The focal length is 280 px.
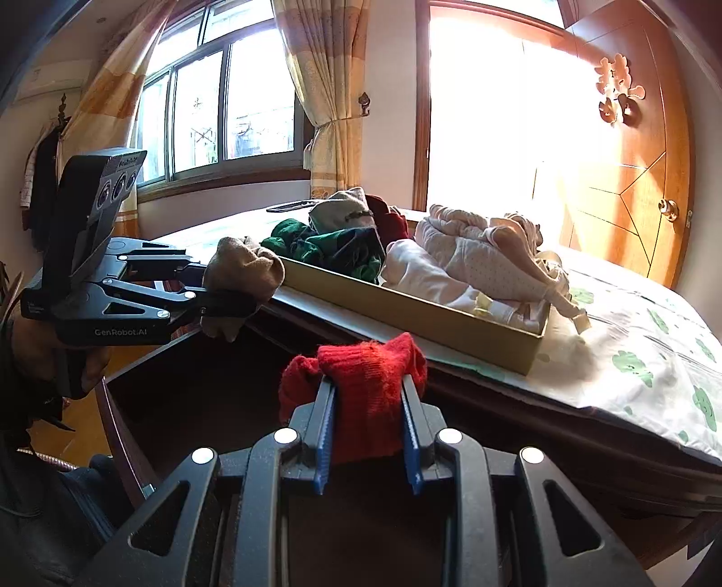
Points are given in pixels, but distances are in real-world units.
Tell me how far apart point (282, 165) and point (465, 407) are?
1.511 meters

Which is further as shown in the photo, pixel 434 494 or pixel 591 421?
pixel 591 421

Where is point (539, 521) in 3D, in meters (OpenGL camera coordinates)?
(0.040, -0.047, -0.041)

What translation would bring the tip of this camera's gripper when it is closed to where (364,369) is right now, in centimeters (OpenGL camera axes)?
(-0.1, 1.6, 2.5)

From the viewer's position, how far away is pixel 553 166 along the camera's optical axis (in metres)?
1.012

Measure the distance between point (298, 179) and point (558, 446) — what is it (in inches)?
57.77

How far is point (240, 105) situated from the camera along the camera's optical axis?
49.53 inches

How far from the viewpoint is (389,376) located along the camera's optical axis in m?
0.105

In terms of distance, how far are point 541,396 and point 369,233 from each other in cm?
19.4

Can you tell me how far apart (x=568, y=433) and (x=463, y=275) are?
0.473 feet

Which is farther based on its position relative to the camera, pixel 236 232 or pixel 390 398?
pixel 236 232

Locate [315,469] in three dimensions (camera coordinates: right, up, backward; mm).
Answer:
(-13, -42, -68)

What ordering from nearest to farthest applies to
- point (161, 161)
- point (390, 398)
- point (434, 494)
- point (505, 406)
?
point (434, 494)
point (390, 398)
point (505, 406)
point (161, 161)

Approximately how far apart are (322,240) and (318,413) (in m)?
0.199

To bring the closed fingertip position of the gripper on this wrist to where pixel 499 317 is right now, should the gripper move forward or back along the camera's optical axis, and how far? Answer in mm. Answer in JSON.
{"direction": "forward", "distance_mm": 39}

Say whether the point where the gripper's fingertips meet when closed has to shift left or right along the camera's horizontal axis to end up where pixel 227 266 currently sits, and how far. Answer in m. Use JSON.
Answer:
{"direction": "left", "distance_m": 0.089}

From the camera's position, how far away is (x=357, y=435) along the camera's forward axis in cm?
10.0

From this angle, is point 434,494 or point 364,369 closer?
point 434,494

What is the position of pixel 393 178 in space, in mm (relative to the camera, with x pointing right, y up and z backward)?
(149, 686, -1262)

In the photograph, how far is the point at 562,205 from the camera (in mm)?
980

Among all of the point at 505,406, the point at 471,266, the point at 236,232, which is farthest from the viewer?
the point at 236,232

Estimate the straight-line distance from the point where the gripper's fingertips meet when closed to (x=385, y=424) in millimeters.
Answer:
32

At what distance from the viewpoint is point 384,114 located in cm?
108.9

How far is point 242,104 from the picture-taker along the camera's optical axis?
49.22 inches

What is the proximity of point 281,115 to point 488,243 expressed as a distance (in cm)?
161.5

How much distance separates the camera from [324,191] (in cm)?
124.0

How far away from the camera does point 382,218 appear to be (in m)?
0.330
